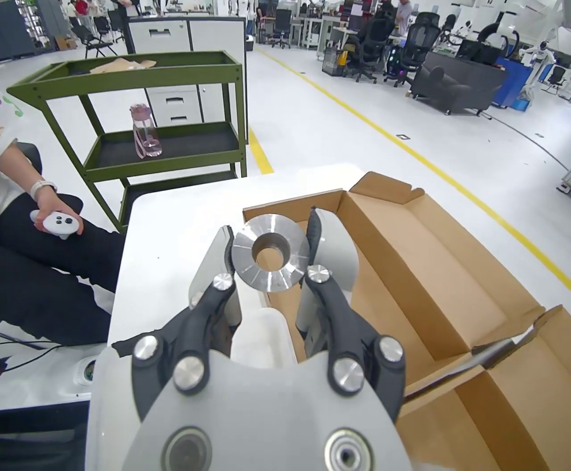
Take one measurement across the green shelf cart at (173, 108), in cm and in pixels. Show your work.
Physical span ≈ 68.2 cm
Edge pixels: (68, 156), (241, 78)
Span in the image = √((241 − 68)² + (156 − 78)²) = 190 px
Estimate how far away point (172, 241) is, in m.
0.42
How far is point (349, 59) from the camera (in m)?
3.63
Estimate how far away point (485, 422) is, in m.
0.21
